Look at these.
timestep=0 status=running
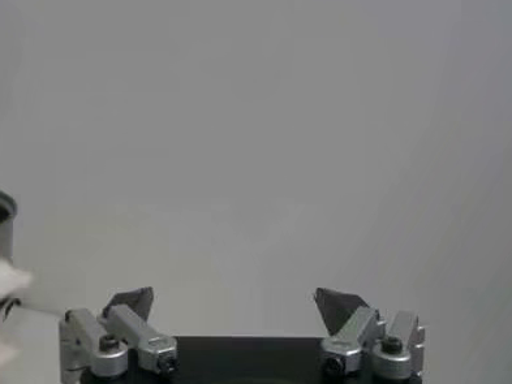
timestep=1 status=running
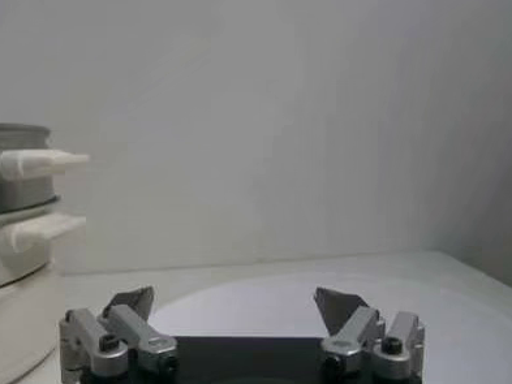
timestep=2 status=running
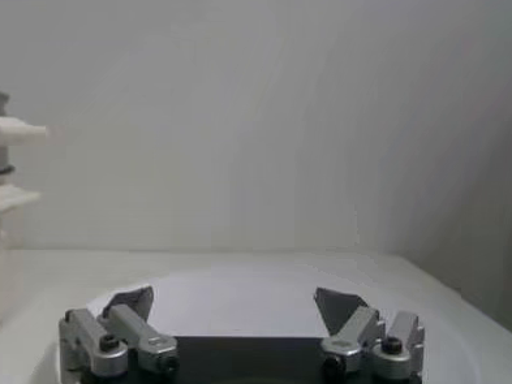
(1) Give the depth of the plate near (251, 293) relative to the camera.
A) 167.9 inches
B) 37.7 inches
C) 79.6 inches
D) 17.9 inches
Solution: D) 17.9 inches
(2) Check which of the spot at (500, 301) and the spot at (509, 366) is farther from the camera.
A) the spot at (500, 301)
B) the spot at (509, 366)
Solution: A) the spot at (500, 301)
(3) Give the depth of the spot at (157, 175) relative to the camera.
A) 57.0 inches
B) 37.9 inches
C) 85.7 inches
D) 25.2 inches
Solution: D) 25.2 inches
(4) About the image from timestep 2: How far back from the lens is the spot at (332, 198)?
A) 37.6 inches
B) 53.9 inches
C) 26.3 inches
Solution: C) 26.3 inches
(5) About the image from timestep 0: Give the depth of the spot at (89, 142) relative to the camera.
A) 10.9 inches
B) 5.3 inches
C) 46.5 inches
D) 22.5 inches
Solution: D) 22.5 inches
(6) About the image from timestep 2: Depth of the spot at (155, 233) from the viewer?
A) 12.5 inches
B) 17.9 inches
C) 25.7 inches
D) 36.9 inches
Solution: C) 25.7 inches
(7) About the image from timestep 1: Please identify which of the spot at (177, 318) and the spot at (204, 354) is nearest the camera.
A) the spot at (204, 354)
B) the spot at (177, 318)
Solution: A) the spot at (204, 354)
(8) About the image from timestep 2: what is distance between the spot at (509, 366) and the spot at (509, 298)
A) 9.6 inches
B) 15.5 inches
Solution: B) 15.5 inches
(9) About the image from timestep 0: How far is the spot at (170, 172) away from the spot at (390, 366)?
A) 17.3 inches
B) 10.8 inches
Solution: A) 17.3 inches
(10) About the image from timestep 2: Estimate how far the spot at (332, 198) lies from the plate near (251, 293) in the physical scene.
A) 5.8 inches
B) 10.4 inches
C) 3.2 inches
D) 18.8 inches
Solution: B) 10.4 inches
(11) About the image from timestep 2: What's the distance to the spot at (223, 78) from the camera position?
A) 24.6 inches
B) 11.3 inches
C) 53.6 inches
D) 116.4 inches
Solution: A) 24.6 inches
